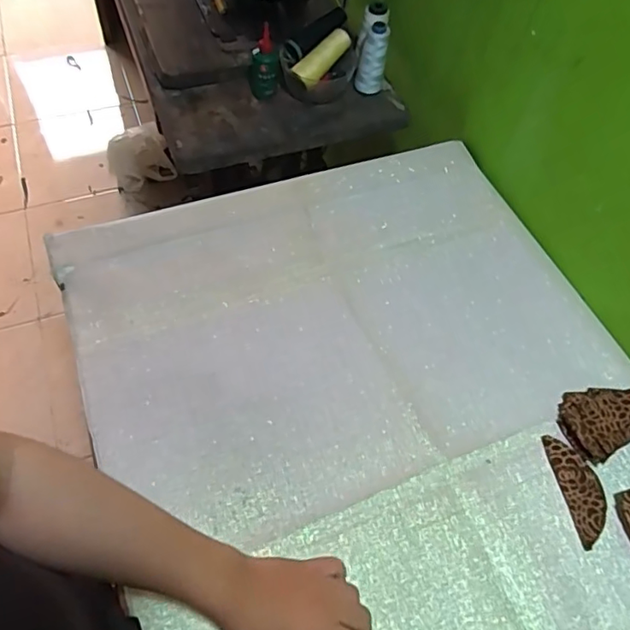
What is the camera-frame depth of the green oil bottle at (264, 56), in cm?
87.5
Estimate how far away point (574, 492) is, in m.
0.560
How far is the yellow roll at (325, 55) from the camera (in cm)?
87.1
